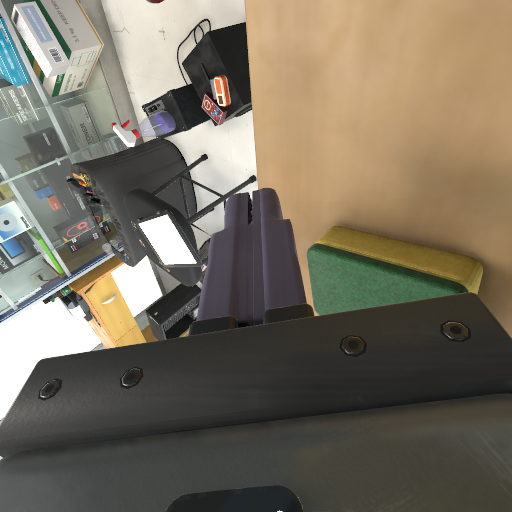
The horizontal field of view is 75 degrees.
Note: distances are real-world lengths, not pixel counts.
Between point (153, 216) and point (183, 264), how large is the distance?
0.220 m

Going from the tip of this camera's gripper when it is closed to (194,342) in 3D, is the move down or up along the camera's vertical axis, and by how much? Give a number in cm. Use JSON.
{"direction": "down", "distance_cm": 3.6}

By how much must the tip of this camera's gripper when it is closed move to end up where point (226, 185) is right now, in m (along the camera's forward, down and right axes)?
(1.485, -0.332, -0.147)

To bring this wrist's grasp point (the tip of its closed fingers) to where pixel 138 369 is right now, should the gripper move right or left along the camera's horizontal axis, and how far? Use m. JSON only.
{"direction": "left", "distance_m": 0.024}

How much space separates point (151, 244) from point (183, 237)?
0.317 m

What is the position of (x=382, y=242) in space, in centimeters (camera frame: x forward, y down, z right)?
(20.3, -0.8, 7.8)

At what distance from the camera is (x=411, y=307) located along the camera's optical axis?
6.4cm

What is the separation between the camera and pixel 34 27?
1296 millimetres

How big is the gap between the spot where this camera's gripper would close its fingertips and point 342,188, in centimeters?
8.3

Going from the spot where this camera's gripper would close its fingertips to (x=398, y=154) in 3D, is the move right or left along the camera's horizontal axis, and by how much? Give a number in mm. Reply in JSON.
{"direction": "right", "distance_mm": 75}

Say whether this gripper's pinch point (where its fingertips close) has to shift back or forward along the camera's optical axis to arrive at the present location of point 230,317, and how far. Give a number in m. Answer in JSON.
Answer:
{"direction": "back", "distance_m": 0.068}

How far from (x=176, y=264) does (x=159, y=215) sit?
9.62 inches

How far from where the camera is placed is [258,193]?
14.0 cm

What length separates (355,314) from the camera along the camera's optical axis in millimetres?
66

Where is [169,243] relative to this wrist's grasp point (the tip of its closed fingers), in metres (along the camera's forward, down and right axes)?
(1.136, -0.031, -0.338)

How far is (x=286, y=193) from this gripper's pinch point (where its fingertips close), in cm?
10.0

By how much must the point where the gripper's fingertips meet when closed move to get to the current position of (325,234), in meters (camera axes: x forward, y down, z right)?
(0.070, 0.003, 0.046)

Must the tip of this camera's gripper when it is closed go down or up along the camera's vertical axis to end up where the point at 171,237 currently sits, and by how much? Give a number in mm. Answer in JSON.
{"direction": "up", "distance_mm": 52}

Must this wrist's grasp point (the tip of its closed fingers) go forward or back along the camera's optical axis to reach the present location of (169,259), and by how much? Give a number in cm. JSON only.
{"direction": "forward", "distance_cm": 123.1}

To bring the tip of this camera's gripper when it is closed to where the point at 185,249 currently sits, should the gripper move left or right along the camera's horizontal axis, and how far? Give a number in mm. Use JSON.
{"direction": "left", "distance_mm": 261}
